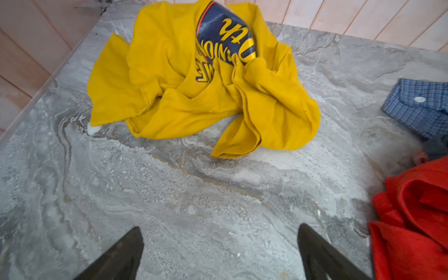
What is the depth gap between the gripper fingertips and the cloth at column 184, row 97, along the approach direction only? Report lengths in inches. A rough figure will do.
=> 6 inches.
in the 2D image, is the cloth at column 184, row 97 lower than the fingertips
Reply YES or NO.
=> NO.
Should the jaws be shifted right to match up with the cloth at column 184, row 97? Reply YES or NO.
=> NO.
